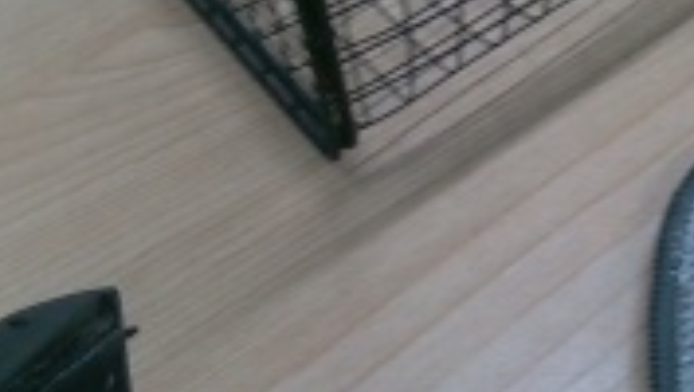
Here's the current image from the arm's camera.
The depth of pixel (x=60, y=178) is 21.2 cm.
Depth comparison of pixel (x=84, y=64) and pixel (x=460, y=174): the farther is pixel (x=84, y=64).
Looking through the camera, pixel (x=198, y=256) is about 19.4 cm away.
distance from pixel (x=60, y=178) to pixel (x=335, y=201) is roughly 6.7 cm
The distance from the camera to pixel (x=272, y=288) is 18.7 cm.
